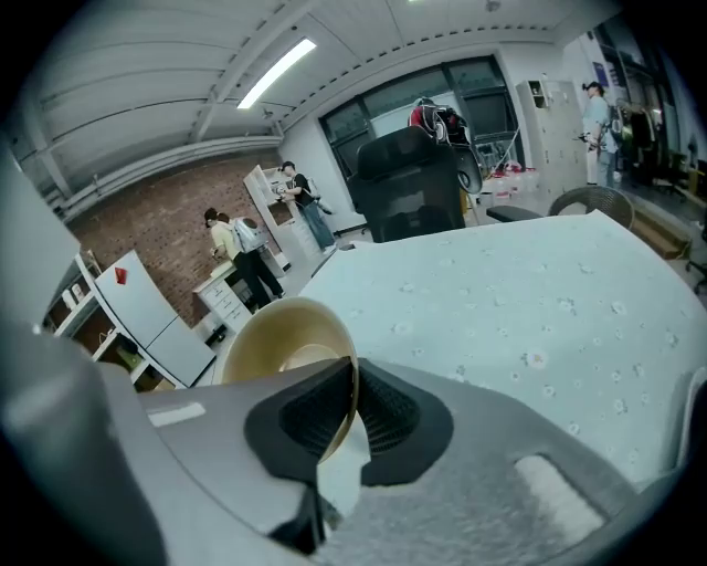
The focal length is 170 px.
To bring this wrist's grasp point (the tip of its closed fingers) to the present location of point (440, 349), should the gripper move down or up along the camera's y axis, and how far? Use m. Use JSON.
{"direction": "down", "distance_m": 0.021}

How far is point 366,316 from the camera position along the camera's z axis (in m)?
0.235

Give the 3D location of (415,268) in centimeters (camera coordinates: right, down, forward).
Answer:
(10.9, -1.6, 28.2)

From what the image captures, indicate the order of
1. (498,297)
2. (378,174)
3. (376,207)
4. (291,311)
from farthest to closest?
(376,207), (378,174), (498,297), (291,311)

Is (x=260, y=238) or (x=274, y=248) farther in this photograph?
(x=274, y=248)

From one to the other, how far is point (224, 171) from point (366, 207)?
3041 mm

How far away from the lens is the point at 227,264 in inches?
74.23

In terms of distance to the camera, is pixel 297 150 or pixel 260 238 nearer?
pixel 260 238

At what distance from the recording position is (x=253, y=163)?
2606 millimetres

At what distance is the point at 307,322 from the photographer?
0.405ft

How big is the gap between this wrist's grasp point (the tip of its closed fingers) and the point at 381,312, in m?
0.131

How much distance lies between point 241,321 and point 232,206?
74.91 inches

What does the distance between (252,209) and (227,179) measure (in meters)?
0.698

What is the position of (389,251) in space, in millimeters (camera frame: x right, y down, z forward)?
(80, -58, 369)

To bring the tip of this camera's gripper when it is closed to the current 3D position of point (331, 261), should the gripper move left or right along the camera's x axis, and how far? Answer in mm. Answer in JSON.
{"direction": "left", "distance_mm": 52}

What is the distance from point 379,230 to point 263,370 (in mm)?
764

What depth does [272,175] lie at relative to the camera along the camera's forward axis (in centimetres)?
271.5

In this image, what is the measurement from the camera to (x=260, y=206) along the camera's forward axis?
2.652 meters

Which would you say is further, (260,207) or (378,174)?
(260,207)

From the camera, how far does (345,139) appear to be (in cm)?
280.8

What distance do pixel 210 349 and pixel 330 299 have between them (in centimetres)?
221.7

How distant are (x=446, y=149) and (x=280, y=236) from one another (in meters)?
2.978

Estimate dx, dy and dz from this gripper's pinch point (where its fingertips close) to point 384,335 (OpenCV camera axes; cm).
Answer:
(4.5, 1.8, 8.9)

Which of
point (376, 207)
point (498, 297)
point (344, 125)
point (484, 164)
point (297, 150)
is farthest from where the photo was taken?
point (297, 150)

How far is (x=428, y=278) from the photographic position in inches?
9.74

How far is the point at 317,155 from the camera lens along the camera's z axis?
293.5cm

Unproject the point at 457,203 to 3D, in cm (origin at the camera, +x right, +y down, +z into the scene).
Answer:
(44.6, -31.3, 61.6)
